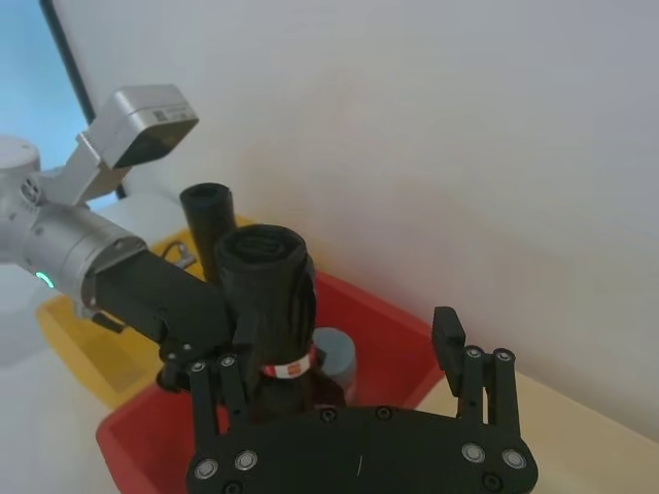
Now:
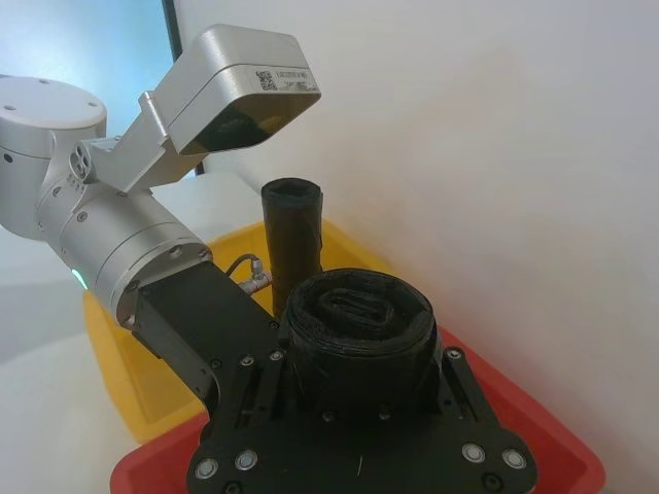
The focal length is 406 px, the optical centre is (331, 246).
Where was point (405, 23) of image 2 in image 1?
[271, 48]
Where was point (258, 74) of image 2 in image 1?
[154, 113]
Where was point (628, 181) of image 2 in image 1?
[433, 145]
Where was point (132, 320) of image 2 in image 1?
[93, 301]
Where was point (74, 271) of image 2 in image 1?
[39, 273]
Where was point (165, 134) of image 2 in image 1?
[99, 158]
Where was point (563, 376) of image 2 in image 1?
[435, 295]
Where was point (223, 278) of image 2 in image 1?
[160, 260]
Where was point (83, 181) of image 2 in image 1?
[35, 204]
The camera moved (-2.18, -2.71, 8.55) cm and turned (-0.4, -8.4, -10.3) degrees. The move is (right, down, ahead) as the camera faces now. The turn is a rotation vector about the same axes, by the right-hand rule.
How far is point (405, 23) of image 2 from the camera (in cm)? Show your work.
Match in image 1: (271, 48)
Lens distortion: small
With the camera's turn undone = (271, 48) rotated by (0.4, 8.4, 10.3) degrees = (367, 43)
Parallax in x = 367 - 405 = -38 px
Pixels from centre = 367 - 331 = 36 px
Depth = (focal length × move right - pixels from centre × move ahead) / parallax = (406 × (-2.18) - 36 × 8.55) / (-38) = (-885.08 - 307.8) / (-38) = -1192.88 / (-38) = 31.4 cm
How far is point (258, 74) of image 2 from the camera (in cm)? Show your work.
Match in image 1: (154, 113)
Lens distortion: small
With the camera's turn undone = (154, 113) rotated by (0.4, 8.4, 10.3) degrees = (246, 93)
Parallax in y = 93 - 74 = 19 px
Pixels from centre = 93 - 246 = -153 px
Depth = (focal length × move down - pixels from centre × move ahead) / parallax = (406 × (-2.71) - (-153) × 8.55) / 19 = (-1100.26 - (-1308.15)) / 19 = 207.89 / 19 = 10.9 cm
